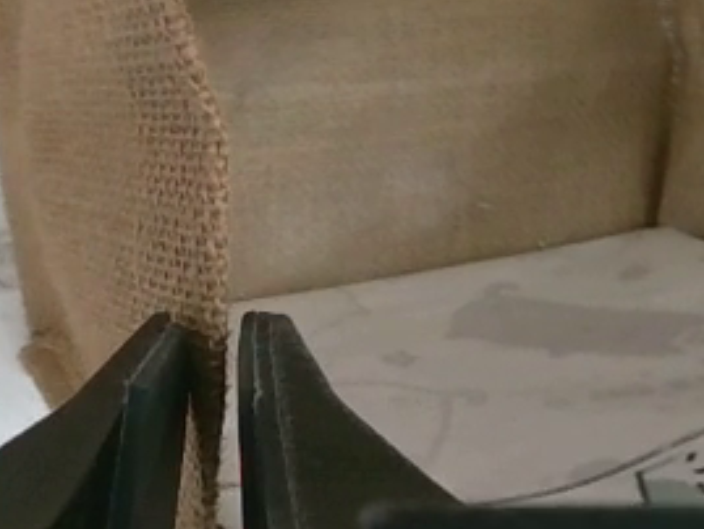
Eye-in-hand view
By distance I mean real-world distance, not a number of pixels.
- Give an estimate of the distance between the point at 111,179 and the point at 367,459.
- 86 mm
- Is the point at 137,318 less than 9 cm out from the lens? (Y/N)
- N
